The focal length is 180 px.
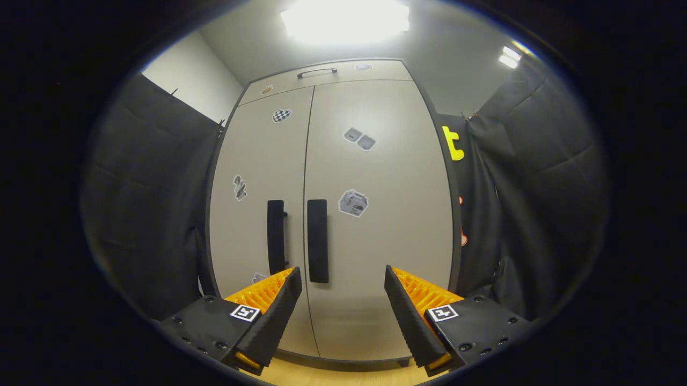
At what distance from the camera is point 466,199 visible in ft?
2.43

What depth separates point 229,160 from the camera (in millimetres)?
359

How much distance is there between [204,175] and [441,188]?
0.74m

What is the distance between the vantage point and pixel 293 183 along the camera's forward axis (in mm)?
328

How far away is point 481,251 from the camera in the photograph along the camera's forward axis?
0.64 meters

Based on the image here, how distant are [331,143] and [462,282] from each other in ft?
3.40

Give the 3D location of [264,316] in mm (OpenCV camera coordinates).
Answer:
(-45, 76, 67)

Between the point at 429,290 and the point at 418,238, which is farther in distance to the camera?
the point at 418,238

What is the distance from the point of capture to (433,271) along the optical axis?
24.1cm

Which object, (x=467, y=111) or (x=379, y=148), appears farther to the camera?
(x=467, y=111)

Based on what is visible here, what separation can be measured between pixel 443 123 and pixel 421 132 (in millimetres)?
840

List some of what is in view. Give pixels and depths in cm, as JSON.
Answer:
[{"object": "tall beige double-door shoe cabinet", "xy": [371, 241], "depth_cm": 27.2}]

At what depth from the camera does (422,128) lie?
0.29 m

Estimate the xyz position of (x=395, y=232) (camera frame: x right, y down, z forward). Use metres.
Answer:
(0.082, 0.065, 0.267)

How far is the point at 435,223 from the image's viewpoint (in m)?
0.26

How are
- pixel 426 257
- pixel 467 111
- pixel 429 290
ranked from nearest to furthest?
pixel 429 290 → pixel 426 257 → pixel 467 111

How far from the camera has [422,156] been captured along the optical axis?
28.1 cm

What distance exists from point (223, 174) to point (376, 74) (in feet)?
1.62
